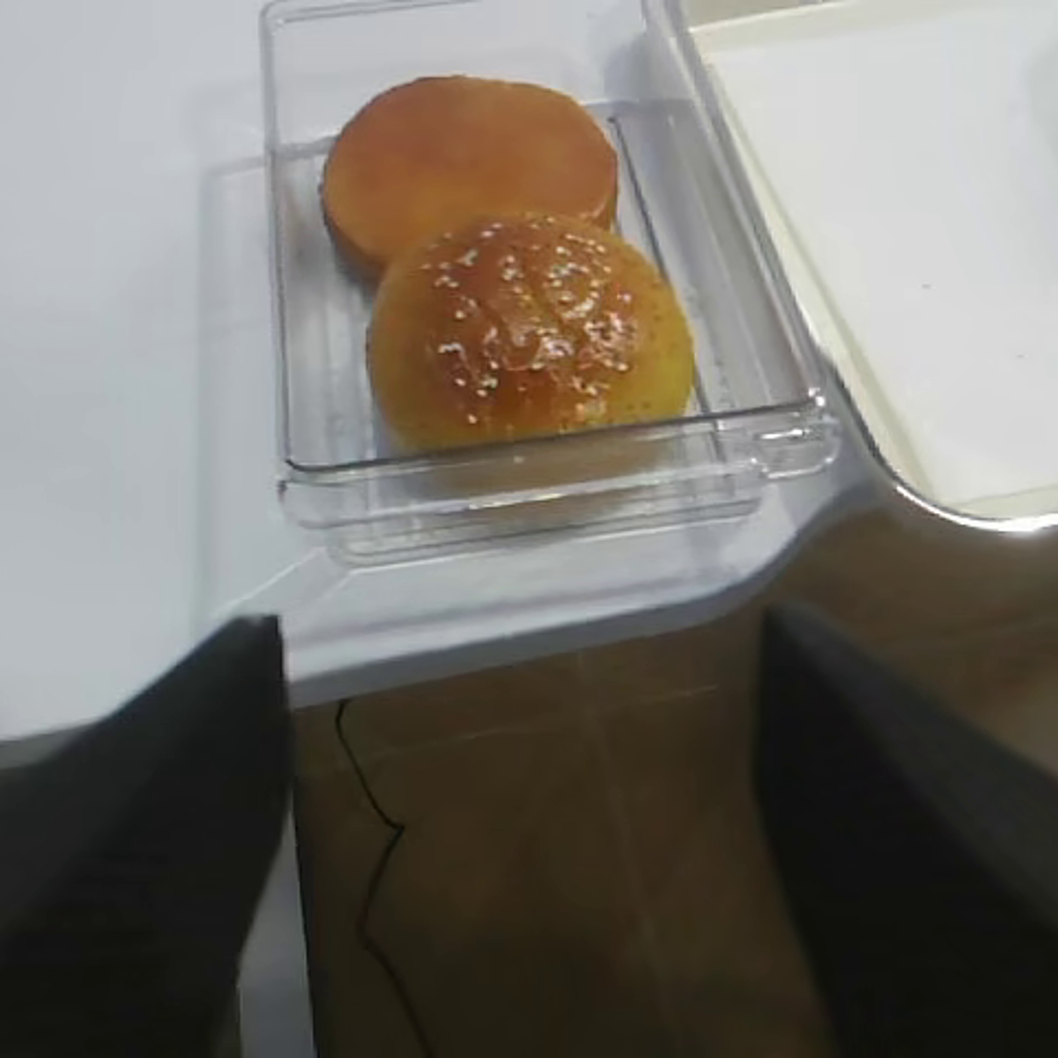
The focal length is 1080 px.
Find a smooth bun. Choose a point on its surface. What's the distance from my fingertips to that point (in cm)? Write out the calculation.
Where the fingertips would meet: at (517, 729), depth ≈ 12.1 cm
Smooth bun: at (468, 168), depth ≈ 34.5 cm
Forward = object depth − fingertip depth = 34.5 − 12.1 = 22.4 cm
Right of the fingertips ≈ -1.4 cm
Down from the fingertips ≈ -12.8 cm
Distance = √(forward² + right² + down²) = √(22.4² + (-1.4)² + (-12.8)²) = 25.8 cm
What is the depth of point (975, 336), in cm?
32.7
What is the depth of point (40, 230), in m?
0.370
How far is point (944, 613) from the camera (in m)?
1.156
